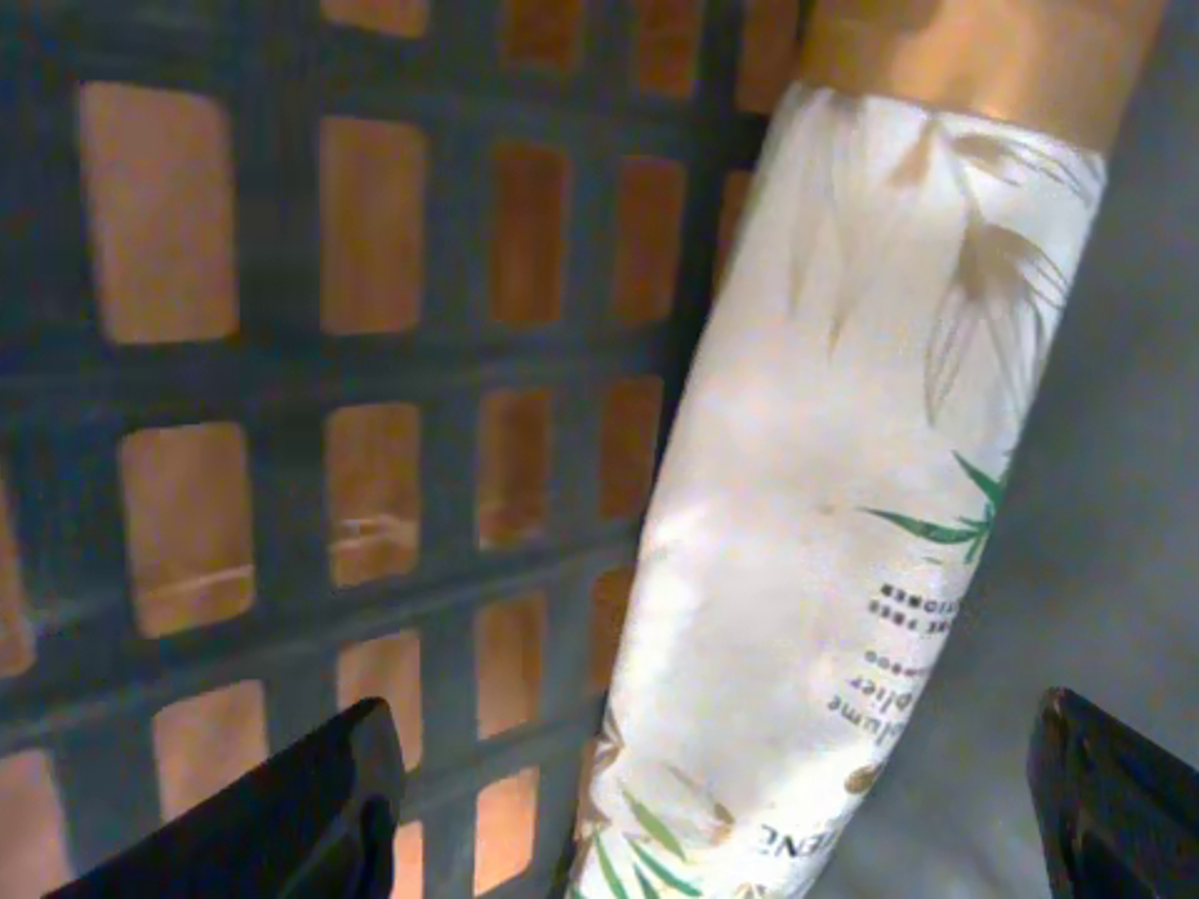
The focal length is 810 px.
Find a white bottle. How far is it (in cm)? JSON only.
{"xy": [845, 428], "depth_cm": 12.2}
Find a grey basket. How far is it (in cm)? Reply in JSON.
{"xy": [218, 450], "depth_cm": 10.1}
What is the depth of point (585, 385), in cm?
13.5
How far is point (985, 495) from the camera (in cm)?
12.2
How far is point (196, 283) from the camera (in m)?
0.094
